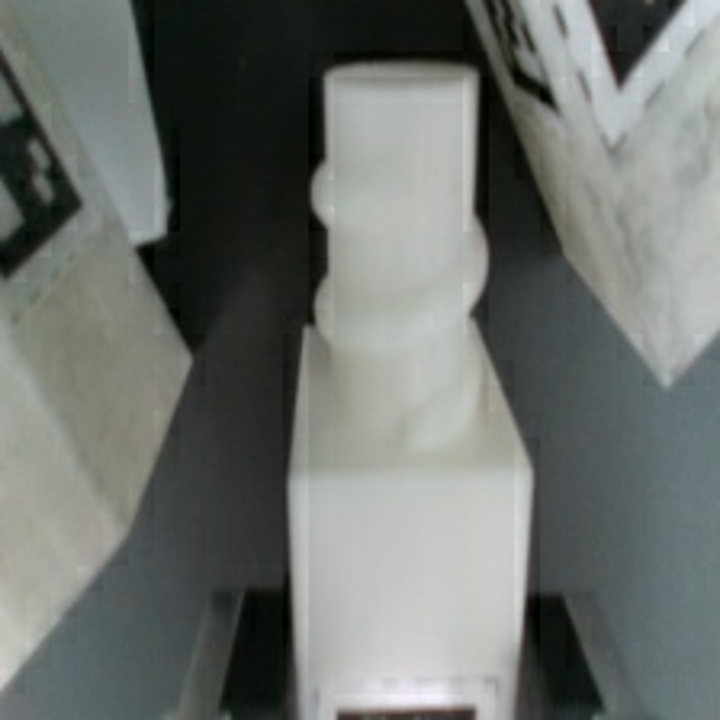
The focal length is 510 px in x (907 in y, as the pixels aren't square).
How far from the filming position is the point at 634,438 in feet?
0.33

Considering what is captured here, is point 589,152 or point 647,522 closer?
point 589,152

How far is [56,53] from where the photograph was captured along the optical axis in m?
0.08

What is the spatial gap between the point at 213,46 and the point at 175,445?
0.04 metres

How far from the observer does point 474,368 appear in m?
0.06

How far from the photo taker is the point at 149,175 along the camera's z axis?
8.3cm

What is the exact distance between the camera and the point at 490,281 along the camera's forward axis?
91mm

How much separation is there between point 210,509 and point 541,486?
65 millimetres

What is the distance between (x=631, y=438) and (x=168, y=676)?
98 mm

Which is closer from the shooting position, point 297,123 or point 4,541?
point 4,541

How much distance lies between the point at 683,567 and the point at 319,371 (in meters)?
0.09

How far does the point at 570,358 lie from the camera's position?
95 mm

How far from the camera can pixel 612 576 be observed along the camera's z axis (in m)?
0.11

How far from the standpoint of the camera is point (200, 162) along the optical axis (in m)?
0.08

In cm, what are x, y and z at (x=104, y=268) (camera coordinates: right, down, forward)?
(-3.9, -0.7, 7.6)

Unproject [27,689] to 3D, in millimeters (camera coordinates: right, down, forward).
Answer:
(-70, 39, 106)

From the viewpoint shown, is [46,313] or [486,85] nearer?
[46,313]

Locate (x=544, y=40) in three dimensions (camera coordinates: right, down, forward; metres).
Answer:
(0.020, -0.020, 0.057)

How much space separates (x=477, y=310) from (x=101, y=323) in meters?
0.06

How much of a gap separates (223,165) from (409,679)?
0.176 ft

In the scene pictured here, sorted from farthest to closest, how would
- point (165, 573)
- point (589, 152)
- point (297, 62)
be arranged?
1. point (165, 573)
2. point (297, 62)
3. point (589, 152)

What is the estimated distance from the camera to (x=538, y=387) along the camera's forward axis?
0.10m

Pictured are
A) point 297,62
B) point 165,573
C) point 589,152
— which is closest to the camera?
point 589,152
